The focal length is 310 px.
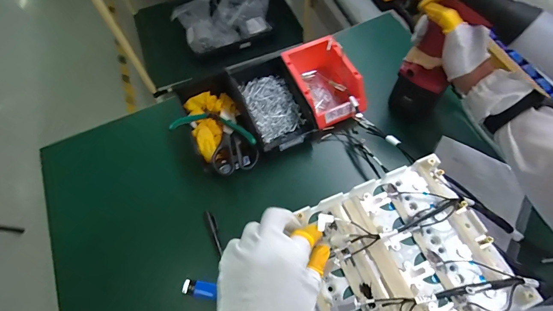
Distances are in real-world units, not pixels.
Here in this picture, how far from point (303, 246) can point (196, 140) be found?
0.334 m

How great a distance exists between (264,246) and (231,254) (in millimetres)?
40

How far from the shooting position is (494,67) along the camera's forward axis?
43.5 centimetres

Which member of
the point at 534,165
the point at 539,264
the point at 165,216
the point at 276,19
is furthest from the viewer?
the point at 276,19

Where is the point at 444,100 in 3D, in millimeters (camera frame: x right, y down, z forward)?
(328, -107, 602)

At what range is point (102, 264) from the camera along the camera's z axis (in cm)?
54.4

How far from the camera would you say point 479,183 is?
0.533 meters

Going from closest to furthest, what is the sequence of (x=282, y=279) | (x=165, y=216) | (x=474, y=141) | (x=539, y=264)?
(x=282, y=279) < (x=539, y=264) < (x=474, y=141) < (x=165, y=216)

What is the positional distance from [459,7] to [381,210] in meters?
0.288

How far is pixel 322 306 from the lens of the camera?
31.4 cm

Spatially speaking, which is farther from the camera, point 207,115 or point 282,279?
point 207,115

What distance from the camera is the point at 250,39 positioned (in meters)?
1.666

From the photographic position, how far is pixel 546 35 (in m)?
0.358

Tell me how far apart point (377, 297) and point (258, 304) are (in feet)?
0.458

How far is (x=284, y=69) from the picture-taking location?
57.4 cm

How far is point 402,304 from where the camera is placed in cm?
30.7

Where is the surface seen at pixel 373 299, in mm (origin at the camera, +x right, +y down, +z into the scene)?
(98, 146, 313)

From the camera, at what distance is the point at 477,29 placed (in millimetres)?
413

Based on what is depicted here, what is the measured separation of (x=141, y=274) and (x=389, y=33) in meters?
0.736

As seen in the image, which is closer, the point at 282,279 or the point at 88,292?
the point at 282,279

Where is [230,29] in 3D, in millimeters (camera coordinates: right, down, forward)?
(-236, -641, 1569)

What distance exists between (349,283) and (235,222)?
23.9 centimetres

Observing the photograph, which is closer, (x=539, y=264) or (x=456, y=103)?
(x=539, y=264)
